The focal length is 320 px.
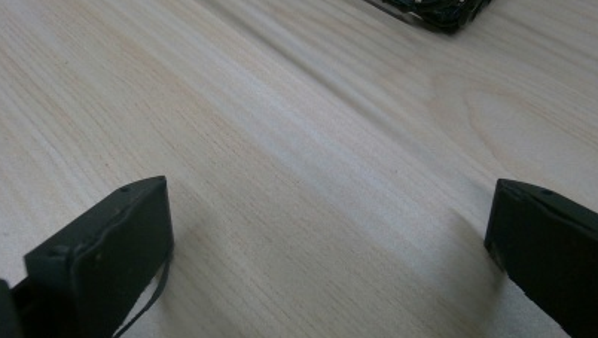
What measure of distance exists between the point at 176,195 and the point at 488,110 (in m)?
0.12

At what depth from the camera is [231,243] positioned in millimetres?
97

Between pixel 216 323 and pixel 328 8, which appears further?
pixel 328 8

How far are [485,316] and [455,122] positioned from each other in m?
0.06

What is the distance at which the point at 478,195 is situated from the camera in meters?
0.10

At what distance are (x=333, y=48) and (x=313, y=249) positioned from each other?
0.08m

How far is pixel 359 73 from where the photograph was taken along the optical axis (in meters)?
0.13

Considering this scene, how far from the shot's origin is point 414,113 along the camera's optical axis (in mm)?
119

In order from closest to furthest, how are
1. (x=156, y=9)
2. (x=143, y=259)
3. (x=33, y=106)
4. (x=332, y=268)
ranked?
(x=143, y=259), (x=332, y=268), (x=33, y=106), (x=156, y=9)

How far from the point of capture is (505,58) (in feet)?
0.43

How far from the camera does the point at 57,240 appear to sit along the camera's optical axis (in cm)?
5.4

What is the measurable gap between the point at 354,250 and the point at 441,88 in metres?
0.07

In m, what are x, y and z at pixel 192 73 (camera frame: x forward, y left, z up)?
(0.126, 0.042, 0.037)

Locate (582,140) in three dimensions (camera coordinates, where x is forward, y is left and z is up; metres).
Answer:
(0.114, -0.101, 0.010)

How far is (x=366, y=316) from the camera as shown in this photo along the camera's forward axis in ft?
0.29

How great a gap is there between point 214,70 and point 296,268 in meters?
0.08

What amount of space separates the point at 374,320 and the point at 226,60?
107 millimetres

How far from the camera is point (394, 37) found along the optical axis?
136 mm

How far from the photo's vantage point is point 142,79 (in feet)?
0.41

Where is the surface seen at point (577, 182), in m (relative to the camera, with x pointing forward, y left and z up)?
(0.107, -0.093, -0.004)

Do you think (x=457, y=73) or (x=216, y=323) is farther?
(x=457, y=73)

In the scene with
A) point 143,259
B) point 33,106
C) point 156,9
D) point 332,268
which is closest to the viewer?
point 143,259

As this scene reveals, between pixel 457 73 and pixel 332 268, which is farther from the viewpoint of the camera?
pixel 457 73
